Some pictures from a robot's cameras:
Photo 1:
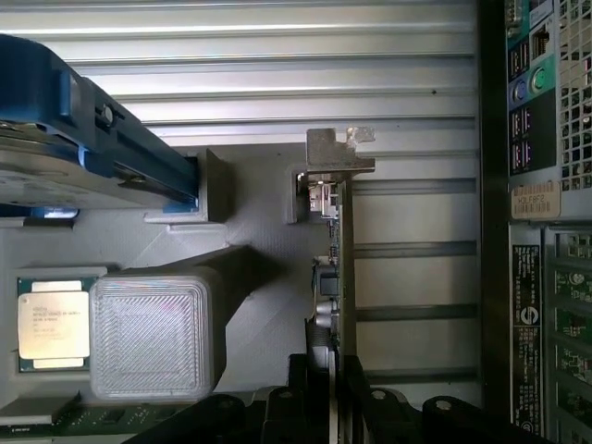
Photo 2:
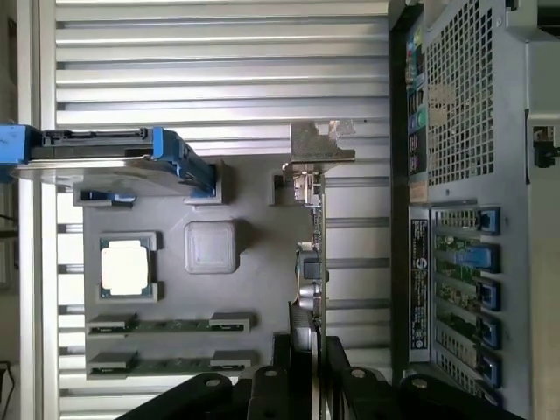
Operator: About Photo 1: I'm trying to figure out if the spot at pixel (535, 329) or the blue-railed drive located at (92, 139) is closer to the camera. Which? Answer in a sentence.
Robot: In the depth comparison of the spot at pixel (535, 329) and the blue-railed drive located at (92, 139), the closer one is the blue-railed drive located at (92, 139).
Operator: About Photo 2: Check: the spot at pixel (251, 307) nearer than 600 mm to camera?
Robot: Yep
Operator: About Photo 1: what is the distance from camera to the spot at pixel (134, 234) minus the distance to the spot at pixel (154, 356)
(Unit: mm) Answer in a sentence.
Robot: Measured from the camera, the spot at pixel (134, 234) sits behind the spot at pixel (154, 356) by 141 mm.
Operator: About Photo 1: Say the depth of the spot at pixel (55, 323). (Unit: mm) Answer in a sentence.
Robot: In camera coordinates, the spot at pixel (55, 323) has a depth of 205 mm.
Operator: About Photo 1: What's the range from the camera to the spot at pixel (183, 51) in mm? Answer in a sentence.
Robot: Seen from the camera, the spot at pixel (183, 51) lies at a depth of 230 mm.
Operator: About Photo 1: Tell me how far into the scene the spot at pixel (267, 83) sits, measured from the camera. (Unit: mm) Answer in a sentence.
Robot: The scene depth at the spot at pixel (267, 83) is 230 mm.
